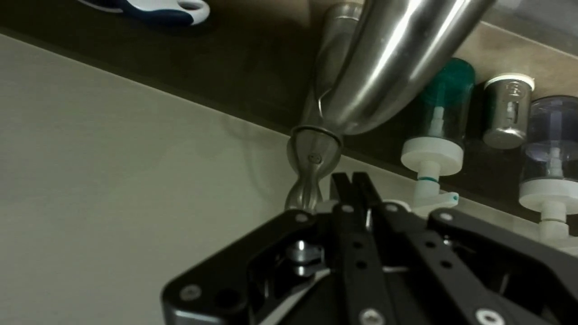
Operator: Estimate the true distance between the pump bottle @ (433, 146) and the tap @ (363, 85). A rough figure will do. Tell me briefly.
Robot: From the pump bottle @ (433, 146) to the tap @ (363, 85) it is 21 cm.
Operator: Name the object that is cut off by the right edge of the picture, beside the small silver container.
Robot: a pump bottle
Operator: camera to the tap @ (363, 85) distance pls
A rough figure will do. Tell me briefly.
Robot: The tap @ (363, 85) appears at a camera distance of 14 cm.
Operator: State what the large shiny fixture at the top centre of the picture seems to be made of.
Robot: brushed metal
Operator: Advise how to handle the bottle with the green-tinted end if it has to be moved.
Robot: Grip it around the body and keep it upright, without pressing down on its white pump head.
